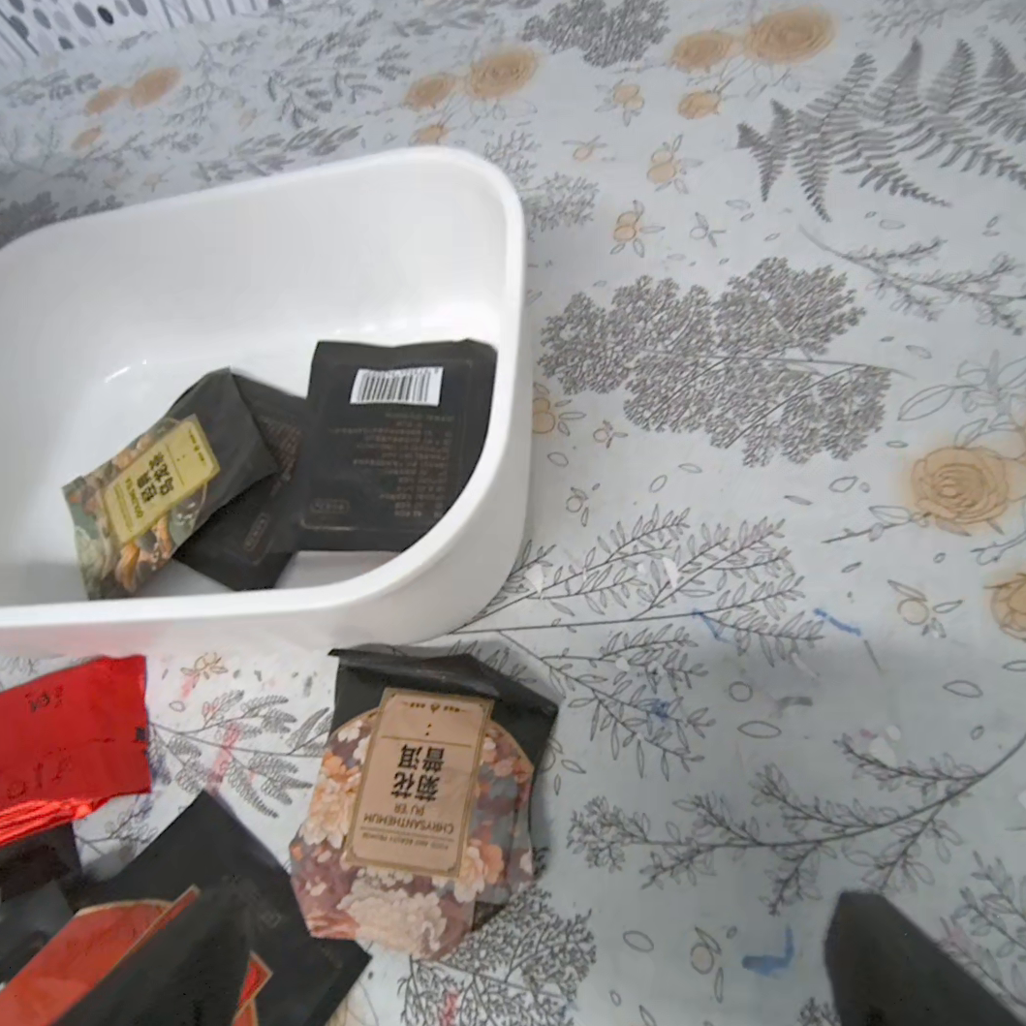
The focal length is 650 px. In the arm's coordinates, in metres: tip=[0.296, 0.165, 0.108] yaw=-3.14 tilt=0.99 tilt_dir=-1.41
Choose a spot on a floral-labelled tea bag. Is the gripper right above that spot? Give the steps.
Floral-labelled tea bag: pixel (413, 845)
Spot straight below the gripper: (619, 936)
Gap right in the picture ≈ -0.057 m
Gap up in the picture ≈ 0.021 m
Picture right, in the arm's axes = (cos(yaw), sin(yaw)) = (cos(-3.14), sin(-3.14)) = (-1.000, -0.002)
Picture up, in the arm's axes = (-sin(yaw), cos(yaw)) = (0.002, -1.000)
Move = gap right × picture right + gap up × picture up = -0.057 × (-1.000, -0.002) + 0.021 × (0.002, -1.000) = (0.057, -0.021) m
New position = tip + move = (0.296, 0.165) + (0.057, -0.021) = (0.353, 0.144) m
Distance to move = √(0.057² + (-0.021)²) = 0.061 m
Lined up (within 0.02 m)? 0.061 ≥ 0.02, so no
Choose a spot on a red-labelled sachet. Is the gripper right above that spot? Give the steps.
Red-labelled sachet: pixel (6, 768)
Spot straight below the gripper: (619, 936)
Gap right in the picture ≈ -0.191 m
Gap up in the picture ≈ 0.042 m
Picture right, in the arm's axes = (cos(yaw), sin(yaw)) = (cos(-3.14), sin(-3.14)) = (-1.000, -0.002)
Picture up, in the arm's axes = (-sin(yaw), cos(yaw)) = (0.002, -1.000)
Move = gap right × picture right + gap up × picture up = -0.191 × (-1.000, -0.002) + 0.042 × (0.002, -1.000) = (0.191, -0.042) m
New position = tip + move = (0.296, 0.165) + (0.191, -0.042) = (0.487, 0.123) m
Distance to move = √(0.191² + (-0.042)²) = 0.196 m
Lined up (within 0.02 m)? 0.196 ≥ 0.02, so no
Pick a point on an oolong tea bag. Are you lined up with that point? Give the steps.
Oolong tea bag: pixel (141, 502)
Spot straight below the gripper: (619, 936)
Gap right in the picture ≈ -0.184 m
Gap up in the picture ≈ 0.143 m
Picture right, in the arm's axes = (cos(yaw), sin(yaw)) = (cos(-3.14), sin(-3.14)) = (-1.000, -0.002)
Picture up, in the arm's axes = (-sin(yaw), cos(yaw)) = (0.002, -1.000)
Move = gap right × picture right + gap up × picture up = -0.184 × (-1.000, -0.002) + 0.143 × (0.002, -1.000) = (0.184, -0.143) m
New position = tip + move = (0.296, 0.165) + (0.184, -0.143) = (0.480, 0.022) m
Distance to move = √(0.184² + (-0.143)²) = 0.233 m
Lined up (within 0.02 m)? 0.233 ≥ 0.02, so no
